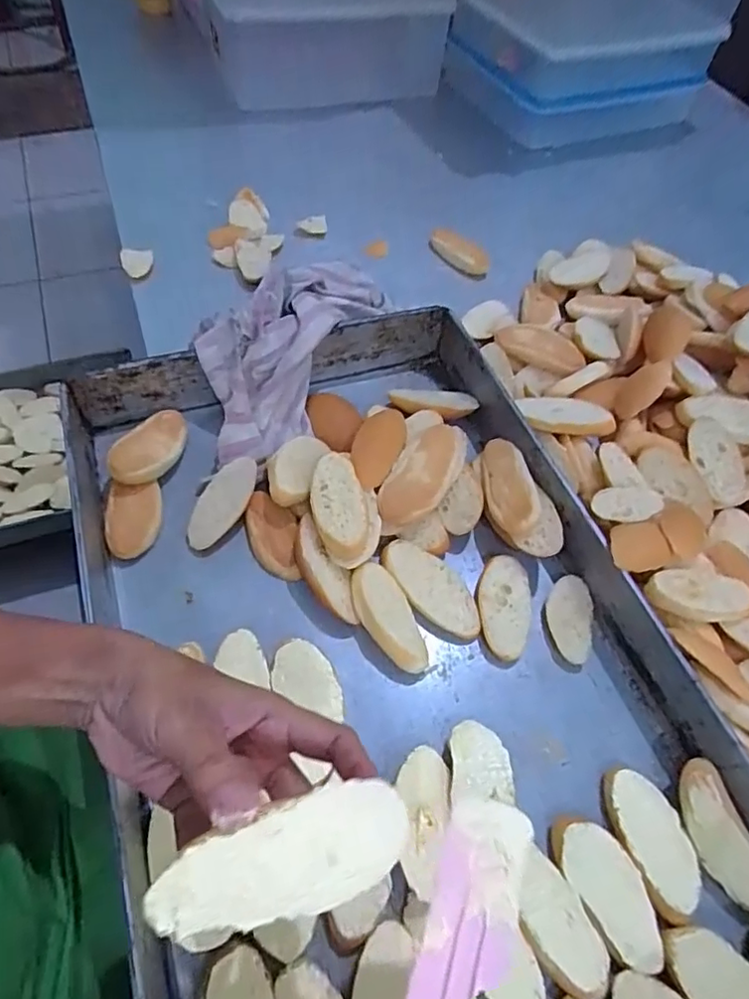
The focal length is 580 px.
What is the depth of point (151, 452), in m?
0.487
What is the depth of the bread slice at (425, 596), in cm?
46.0
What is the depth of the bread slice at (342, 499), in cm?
45.6
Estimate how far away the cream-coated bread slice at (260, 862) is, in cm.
21.4
